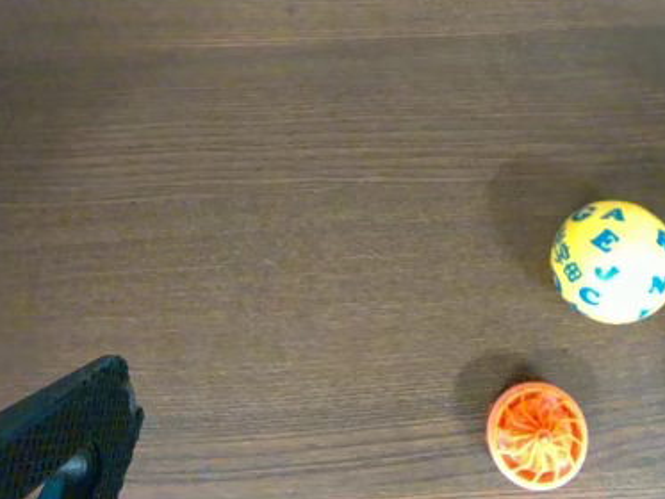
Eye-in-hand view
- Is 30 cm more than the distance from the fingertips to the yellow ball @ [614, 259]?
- Yes.
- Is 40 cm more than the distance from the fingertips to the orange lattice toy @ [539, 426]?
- Yes.
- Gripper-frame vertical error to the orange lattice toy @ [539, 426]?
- Down 17.3 cm.
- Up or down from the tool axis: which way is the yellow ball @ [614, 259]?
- Down.
